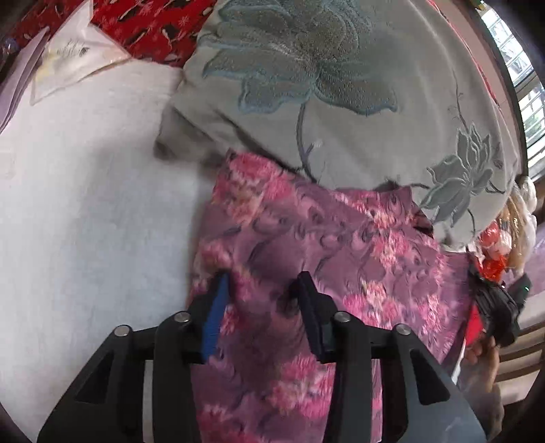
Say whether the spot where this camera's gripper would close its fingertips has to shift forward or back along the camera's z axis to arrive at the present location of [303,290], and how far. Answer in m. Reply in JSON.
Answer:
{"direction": "back", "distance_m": 0.026}

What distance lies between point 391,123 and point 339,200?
8.5 cm

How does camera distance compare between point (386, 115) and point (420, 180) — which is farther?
point (420, 180)

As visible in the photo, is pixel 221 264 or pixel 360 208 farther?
pixel 360 208

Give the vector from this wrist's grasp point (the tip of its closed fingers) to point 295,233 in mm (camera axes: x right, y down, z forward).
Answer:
(19, -28, 3)

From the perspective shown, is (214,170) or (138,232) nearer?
(138,232)

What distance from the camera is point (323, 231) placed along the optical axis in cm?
14.3

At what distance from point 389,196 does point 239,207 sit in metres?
0.134

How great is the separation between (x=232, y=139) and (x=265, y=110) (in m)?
0.031

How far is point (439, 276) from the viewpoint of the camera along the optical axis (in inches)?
8.02

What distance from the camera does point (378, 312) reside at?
0.483ft

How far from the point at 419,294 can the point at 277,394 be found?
0.619 feet

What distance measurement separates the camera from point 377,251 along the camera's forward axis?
162mm

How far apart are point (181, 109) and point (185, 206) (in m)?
0.070

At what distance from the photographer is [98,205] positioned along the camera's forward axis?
0.365ft

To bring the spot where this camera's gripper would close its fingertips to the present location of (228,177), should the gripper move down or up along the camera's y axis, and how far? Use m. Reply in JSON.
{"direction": "up", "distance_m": 0.065}

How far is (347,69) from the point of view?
0.378 ft

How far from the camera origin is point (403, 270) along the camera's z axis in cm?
17.5

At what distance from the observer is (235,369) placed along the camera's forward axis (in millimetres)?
100

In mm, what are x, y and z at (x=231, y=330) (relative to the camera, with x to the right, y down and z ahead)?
(-20, 62, 110)

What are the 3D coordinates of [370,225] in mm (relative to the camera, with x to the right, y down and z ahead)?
(87, 1, 161)

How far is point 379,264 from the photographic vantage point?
0.529ft

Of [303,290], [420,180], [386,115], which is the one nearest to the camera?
[303,290]

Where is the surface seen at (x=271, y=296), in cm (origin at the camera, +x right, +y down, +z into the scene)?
(0.4, 4.2, 11.7)

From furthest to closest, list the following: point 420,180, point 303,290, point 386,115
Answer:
1. point 420,180
2. point 386,115
3. point 303,290

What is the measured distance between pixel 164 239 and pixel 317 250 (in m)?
0.102

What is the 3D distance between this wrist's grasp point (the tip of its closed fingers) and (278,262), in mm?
16
